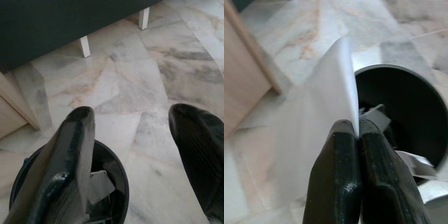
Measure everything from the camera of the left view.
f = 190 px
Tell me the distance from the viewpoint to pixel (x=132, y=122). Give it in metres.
It's about 0.842 metres away.
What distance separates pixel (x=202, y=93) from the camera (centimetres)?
The camera is 89.5 centimetres from pixel (x=202, y=93).
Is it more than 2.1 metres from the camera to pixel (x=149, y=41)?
nope
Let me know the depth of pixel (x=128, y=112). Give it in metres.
0.864 metres from the camera.
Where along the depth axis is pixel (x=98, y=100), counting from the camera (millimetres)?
Its depth is about 898 millimetres.
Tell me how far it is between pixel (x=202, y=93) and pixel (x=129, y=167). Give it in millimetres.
I get 496 millimetres.
